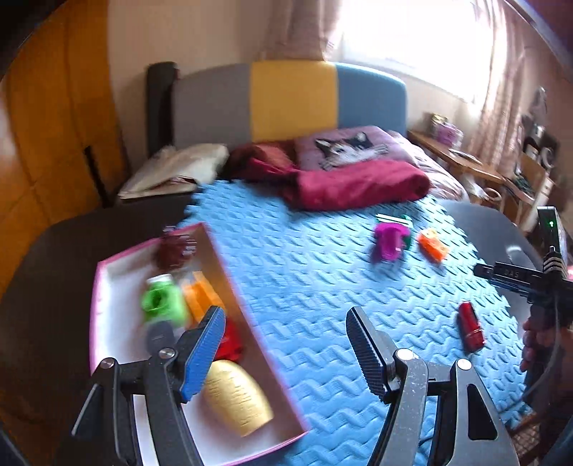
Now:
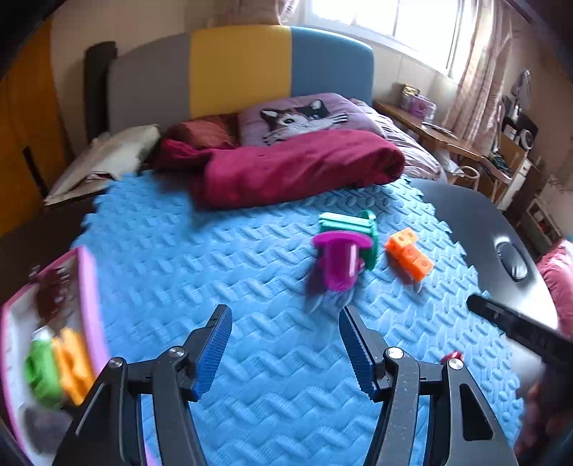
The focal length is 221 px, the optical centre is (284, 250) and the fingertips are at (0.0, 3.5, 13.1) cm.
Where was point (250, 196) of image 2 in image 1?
[328, 204]
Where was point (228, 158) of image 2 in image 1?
[310, 177]
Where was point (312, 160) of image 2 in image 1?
[368, 181]
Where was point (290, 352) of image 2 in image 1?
[365, 291]
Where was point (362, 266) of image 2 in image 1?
[404, 247]
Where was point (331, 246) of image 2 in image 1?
[385, 232]
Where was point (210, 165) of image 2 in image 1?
[300, 181]
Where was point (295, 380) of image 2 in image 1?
[368, 307]
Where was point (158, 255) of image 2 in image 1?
[268, 235]
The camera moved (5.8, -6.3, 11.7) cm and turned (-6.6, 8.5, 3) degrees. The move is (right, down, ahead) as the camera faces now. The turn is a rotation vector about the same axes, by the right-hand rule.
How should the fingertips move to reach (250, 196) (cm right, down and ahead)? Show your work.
Match in image 1: (328, 204)
Lens distortion: too large to triangulate
Depth by eye ≈ 25.3 cm
Right of the camera ≈ -4.1 cm
Down from the camera ≈ -6.3 cm
From the fingertips = (right, down, depth) - fingertips = (-4.1, -6.3, 25.3) - (0.0, 3.5, 13.1) = (-4.1, -9.8, 12.2) cm
Between the fingers? no
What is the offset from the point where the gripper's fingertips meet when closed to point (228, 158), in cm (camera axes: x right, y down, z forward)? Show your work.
Match in image 1: (310, 177)
Lens distortion: too large to triangulate
Depth by eye ≈ 26.7 cm
Right of the camera ≈ -7.4 cm
Down from the camera ≈ -12.1 cm
From the fingertips = (right, down, depth) - fingertips = (-7.4, -12.1, 26.7) - (0.0, 3.5, 13.1) = (-7.4, -15.6, 13.6) cm
Between the fingers? no
